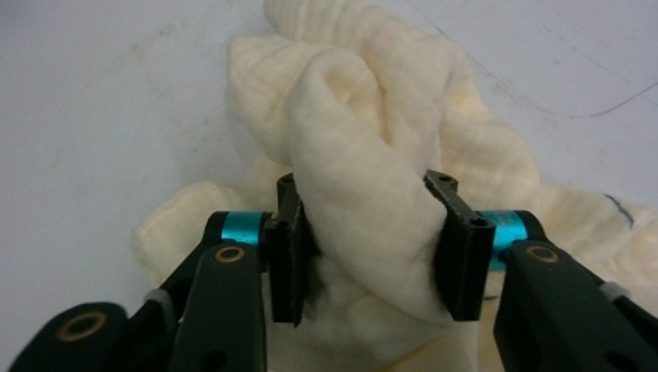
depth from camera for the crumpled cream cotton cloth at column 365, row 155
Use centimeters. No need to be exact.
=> 8
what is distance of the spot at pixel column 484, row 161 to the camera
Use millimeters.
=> 101
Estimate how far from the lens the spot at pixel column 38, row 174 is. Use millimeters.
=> 140
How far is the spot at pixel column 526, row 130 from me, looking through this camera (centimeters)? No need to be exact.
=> 13
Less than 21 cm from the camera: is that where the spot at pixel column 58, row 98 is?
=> yes
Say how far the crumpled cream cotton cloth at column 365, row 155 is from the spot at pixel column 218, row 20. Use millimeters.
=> 128
